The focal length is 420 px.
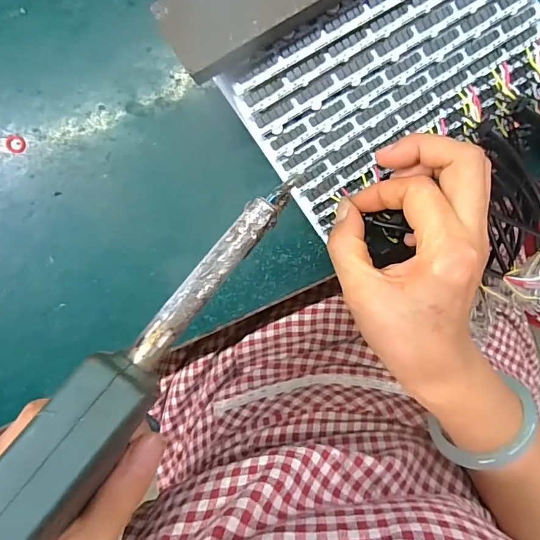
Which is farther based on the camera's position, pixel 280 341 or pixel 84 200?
pixel 280 341

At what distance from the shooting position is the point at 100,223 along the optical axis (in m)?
0.28

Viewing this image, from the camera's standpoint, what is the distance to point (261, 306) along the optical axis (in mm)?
283

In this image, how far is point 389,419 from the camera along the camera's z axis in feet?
1.05

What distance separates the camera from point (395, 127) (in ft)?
0.75

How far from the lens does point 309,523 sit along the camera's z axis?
0.21 metres

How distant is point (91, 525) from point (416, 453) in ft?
0.65

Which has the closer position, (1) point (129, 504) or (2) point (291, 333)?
(1) point (129, 504)

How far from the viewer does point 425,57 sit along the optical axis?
8.17 inches

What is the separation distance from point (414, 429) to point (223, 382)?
0.546 ft

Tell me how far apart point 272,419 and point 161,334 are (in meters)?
0.19

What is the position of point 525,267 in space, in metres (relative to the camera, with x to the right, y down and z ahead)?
(0.195, -0.002, 0.296)

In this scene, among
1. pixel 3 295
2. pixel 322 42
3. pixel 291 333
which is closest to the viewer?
pixel 322 42

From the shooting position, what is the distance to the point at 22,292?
288mm

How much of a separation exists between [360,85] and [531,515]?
0.959 ft

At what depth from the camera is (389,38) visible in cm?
19.8

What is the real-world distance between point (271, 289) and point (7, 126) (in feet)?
0.61

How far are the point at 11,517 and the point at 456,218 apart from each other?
20.4 centimetres

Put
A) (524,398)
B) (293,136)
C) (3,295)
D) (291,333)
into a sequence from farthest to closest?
(291,333) > (3,295) > (524,398) > (293,136)

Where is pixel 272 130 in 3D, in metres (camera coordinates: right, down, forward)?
(0.003, -0.074, 0.215)

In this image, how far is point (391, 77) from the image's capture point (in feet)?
0.69

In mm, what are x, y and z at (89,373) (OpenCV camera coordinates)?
(-60, 34, 158)

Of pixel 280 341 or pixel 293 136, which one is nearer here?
pixel 293 136
